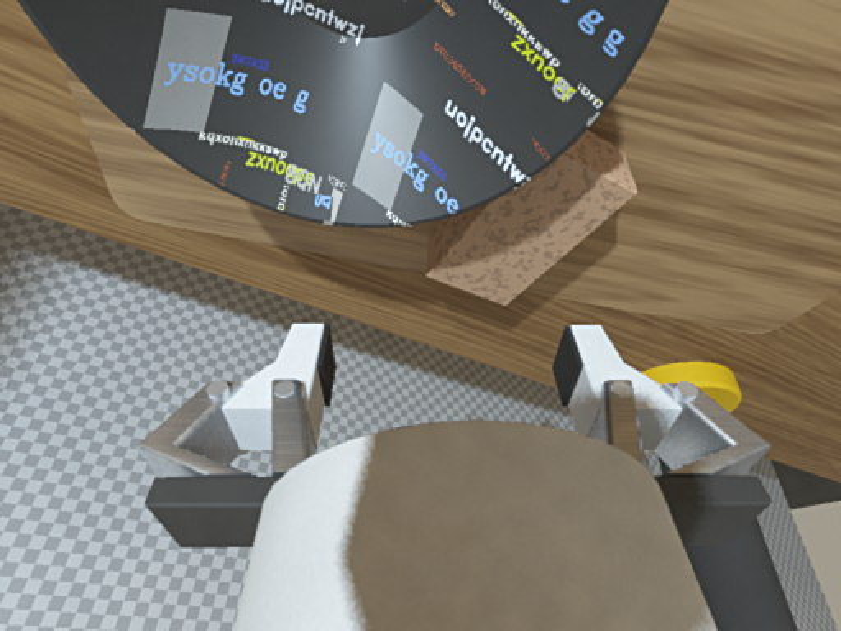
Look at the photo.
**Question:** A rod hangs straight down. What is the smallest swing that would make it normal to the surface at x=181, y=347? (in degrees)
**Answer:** 90°.

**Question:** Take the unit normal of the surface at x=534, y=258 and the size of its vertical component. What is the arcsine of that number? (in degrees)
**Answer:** 90°.

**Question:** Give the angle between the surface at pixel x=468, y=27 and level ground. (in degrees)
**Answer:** 44°.

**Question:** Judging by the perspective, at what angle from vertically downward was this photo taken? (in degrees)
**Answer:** 55°.

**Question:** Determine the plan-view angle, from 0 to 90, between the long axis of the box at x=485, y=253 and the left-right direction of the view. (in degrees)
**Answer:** 62°.

